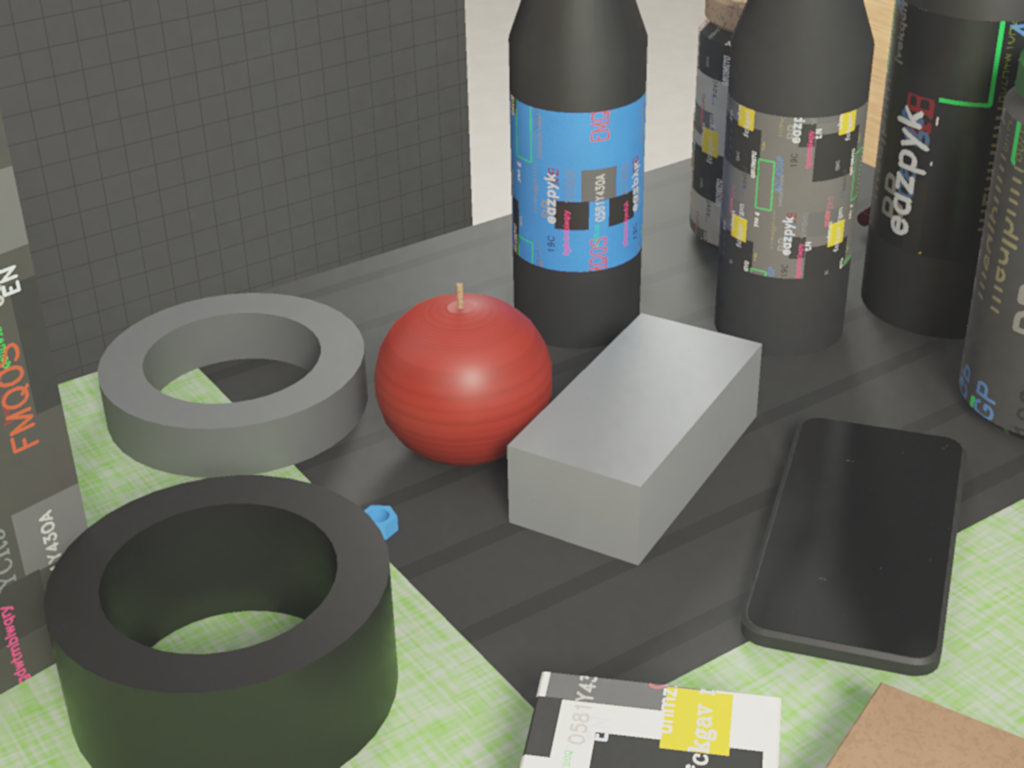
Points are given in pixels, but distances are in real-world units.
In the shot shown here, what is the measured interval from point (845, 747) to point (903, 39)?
0.33 metres

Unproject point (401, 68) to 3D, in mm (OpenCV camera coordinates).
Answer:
(-84, -239, 1146)

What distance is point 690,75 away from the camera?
11.792 ft

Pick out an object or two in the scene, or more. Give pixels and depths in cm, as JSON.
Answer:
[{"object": "block", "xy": [633, 437], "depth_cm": 56.9}]

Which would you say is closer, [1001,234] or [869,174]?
[1001,234]

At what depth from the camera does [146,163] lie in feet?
3.47

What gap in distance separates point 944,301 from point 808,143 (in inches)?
4.40

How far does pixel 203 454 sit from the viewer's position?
0.61m

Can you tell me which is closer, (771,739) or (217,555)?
(771,739)

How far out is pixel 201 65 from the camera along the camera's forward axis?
104.9 cm

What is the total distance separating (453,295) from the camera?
1.989 ft

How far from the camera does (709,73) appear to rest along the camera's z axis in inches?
28.73

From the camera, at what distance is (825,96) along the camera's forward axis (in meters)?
0.62

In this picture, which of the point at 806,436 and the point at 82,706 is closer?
the point at 82,706

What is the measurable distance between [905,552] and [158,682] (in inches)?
10.68

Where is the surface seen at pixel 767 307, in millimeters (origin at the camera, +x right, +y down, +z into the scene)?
(114, -34, 675)

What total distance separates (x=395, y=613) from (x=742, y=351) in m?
0.18

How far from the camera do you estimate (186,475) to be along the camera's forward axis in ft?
2.02
